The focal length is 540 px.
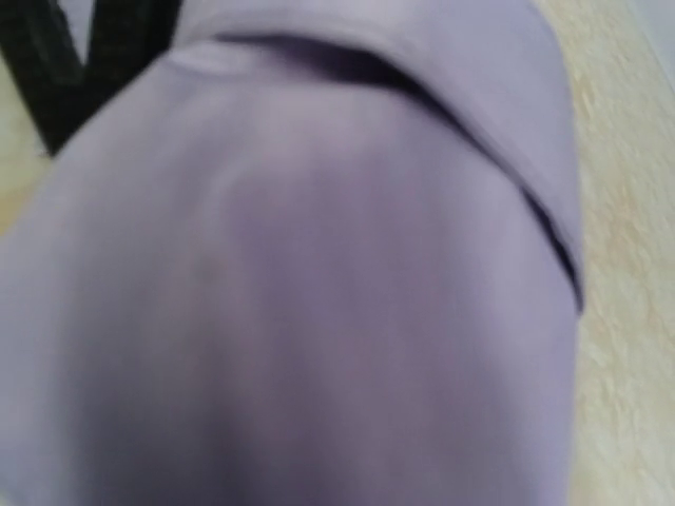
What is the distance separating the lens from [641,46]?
1.402ft

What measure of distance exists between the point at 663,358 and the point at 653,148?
0.168m

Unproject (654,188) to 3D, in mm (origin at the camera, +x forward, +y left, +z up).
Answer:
(305, -202, 41)

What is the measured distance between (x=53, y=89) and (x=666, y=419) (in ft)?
0.861

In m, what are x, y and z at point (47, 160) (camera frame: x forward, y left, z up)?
(0.114, 0.065, 0.021)

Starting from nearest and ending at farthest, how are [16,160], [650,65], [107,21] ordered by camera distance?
[107,21]
[16,160]
[650,65]

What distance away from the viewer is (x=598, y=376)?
0.198 metres

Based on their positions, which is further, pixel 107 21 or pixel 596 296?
pixel 596 296

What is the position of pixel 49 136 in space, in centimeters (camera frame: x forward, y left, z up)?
(7.9, 4.5, 1.9)

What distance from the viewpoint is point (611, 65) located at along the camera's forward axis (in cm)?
34.9

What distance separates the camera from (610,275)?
231 mm

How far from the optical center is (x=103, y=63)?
0.242 feet

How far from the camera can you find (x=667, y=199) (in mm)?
312

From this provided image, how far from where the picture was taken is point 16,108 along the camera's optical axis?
0.374ft

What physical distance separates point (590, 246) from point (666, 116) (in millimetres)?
240

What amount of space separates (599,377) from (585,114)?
0.160 meters

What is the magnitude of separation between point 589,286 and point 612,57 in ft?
0.768

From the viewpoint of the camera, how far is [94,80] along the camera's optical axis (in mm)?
75

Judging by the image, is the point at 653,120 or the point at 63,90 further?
the point at 653,120

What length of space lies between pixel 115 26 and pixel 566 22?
0.346m

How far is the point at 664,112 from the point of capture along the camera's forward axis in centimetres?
38.5

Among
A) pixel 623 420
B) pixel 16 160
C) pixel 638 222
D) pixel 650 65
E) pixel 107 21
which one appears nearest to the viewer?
pixel 107 21
